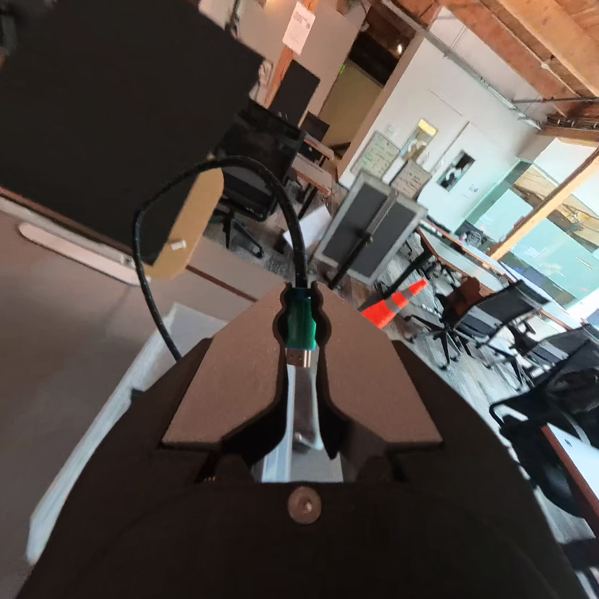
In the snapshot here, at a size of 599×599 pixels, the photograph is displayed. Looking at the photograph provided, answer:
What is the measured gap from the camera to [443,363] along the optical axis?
2728mm

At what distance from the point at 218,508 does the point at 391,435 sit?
0.04m

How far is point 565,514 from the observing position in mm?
1930

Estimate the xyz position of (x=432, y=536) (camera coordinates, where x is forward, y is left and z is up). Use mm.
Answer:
(44, -22, -39)

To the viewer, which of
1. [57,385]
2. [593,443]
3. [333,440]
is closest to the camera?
[333,440]

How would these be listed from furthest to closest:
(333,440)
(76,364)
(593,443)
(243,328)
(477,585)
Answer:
(593,443) > (76,364) > (243,328) > (333,440) > (477,585)

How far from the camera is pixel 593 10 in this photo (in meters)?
3.37

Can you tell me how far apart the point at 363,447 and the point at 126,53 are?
65.2 centimetres

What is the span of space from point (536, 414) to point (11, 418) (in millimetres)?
2151

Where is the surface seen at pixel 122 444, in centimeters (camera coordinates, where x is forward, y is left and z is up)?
(6.2, 3.9, -3.3)

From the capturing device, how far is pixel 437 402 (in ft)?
0.24

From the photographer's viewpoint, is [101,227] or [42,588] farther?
[101,227]

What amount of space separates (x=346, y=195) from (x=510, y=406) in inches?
65.24

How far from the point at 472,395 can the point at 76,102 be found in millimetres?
3094

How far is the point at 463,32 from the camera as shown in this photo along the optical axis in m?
5.03

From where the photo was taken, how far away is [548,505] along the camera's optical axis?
6.262ft

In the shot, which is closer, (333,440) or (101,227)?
(333,440)

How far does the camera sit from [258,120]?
1.66m

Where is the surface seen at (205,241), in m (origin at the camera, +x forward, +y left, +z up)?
(0.794, 0.258, 0.161)

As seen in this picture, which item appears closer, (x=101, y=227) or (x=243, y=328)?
(x=243, y=328)

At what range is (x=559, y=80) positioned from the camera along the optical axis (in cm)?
478.2

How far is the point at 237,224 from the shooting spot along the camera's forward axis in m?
2.33
